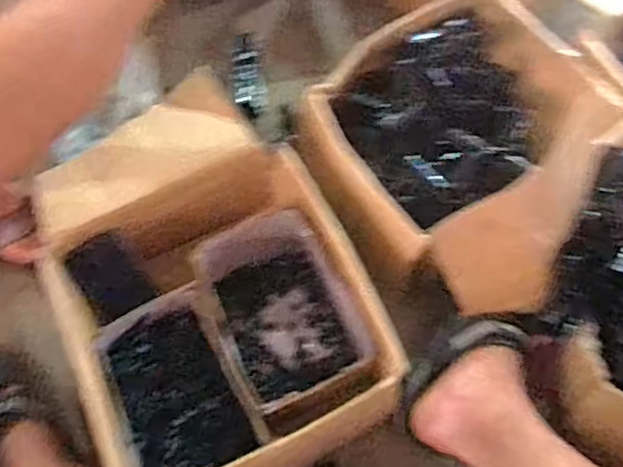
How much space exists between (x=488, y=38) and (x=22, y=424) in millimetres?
733

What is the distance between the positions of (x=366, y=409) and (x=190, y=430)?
0.641 feet

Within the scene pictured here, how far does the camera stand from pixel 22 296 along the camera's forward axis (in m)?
0.871

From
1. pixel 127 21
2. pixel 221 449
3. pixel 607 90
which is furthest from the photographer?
pixel 607 90

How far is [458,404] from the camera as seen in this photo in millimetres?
670

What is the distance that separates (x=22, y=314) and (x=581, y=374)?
706 millimetres

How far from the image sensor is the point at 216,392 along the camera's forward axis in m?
0.709

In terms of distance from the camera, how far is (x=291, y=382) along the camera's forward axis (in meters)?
0.743

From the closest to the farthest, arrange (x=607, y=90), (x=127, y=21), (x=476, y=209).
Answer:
(x=127, y=21)
(x=476, y=209)
(x=607, y=90)

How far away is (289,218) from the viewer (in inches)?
29.58

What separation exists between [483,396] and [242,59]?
0.586 meters

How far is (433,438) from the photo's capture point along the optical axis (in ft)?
2.210

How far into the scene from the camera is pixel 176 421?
68.2 cm

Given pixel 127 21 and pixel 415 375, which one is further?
pixel 415 375

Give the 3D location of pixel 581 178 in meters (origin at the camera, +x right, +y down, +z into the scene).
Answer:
(0.287, -0.059, 0.682)

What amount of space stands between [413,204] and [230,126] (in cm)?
25.1

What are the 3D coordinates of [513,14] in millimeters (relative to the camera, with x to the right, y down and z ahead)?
(269, -291, 852)

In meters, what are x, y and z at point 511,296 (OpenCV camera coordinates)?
(0.209, 0.065, 0.667)

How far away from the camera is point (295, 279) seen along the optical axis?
0.826 metres

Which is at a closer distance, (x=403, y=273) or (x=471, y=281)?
(x=471, y=281)

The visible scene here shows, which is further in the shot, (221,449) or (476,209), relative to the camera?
(221,449)

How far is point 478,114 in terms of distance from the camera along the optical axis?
0.807 meters

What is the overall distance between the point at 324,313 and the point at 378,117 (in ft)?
0.841
